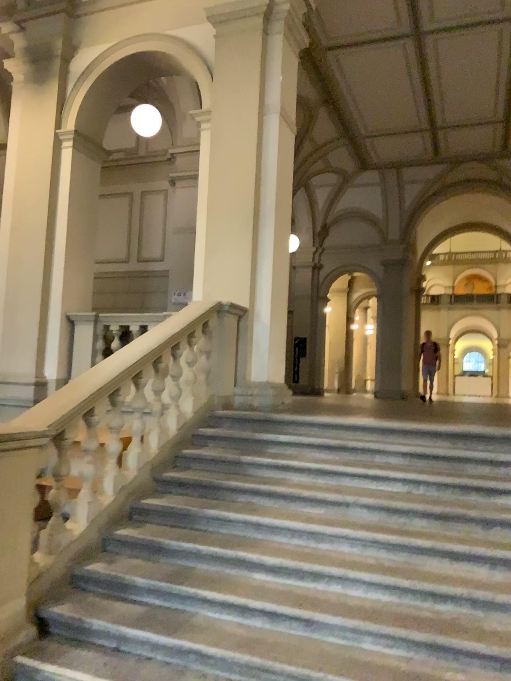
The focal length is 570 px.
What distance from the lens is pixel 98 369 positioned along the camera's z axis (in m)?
3.87

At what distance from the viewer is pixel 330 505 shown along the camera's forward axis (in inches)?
153

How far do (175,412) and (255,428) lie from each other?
723 millimetres

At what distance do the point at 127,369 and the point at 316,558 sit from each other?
1798 millimetres

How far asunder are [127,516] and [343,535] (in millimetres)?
1483

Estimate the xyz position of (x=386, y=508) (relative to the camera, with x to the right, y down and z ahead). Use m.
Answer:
(0.86, 1.13, 3.79)

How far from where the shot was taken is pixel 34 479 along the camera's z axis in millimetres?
3068

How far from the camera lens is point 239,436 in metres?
4.88

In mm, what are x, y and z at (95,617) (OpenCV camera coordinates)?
(-878, 1522, 3115)

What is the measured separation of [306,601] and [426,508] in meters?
1.09

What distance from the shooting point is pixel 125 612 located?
10.3ft

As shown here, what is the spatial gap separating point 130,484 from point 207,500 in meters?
0.59

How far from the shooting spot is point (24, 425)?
2.98 meters

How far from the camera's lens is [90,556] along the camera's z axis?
11.8 feet

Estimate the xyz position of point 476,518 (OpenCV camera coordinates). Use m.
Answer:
(1.37, 1.13, 3.57)

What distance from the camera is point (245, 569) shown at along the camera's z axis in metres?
3.38

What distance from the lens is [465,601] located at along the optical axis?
2.98 m

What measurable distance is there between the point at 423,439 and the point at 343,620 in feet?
6.21
